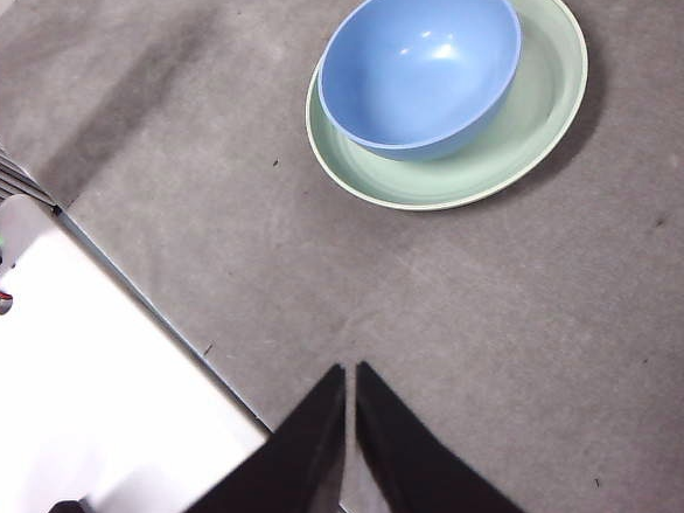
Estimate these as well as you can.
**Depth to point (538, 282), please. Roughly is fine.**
About 0.33 m

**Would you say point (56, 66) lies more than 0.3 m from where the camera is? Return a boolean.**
True

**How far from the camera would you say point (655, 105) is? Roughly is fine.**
About 0.34 m

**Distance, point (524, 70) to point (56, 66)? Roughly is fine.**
About 0.50 m

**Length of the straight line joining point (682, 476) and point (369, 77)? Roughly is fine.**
About 0.32 m

